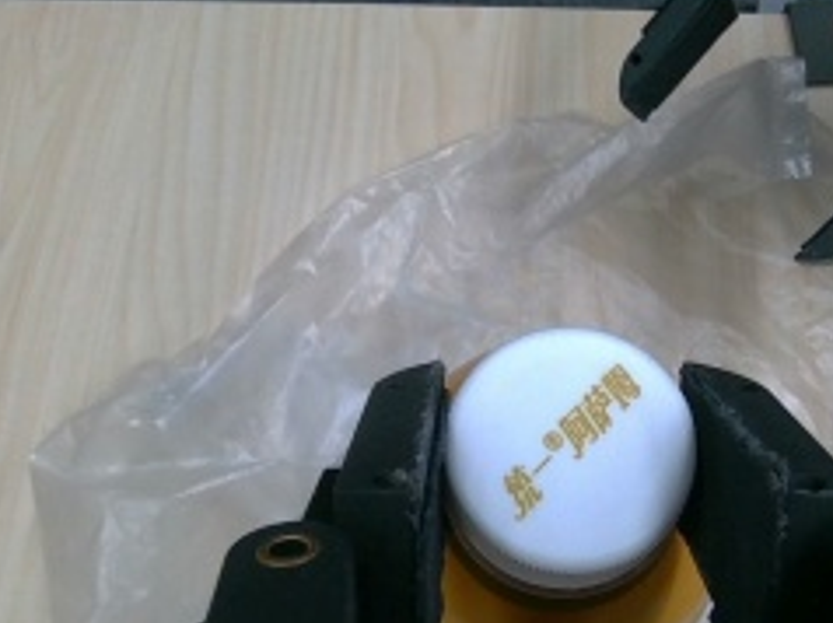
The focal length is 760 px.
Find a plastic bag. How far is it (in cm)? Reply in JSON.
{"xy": [572, 222], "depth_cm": 30.4}
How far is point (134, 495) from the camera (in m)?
0.240
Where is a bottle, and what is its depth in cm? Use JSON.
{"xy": [526, 600], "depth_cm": 10.0}
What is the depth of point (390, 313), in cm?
29.3
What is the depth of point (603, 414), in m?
0.091
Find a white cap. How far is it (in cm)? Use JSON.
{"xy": [572, 449], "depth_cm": 9.0}
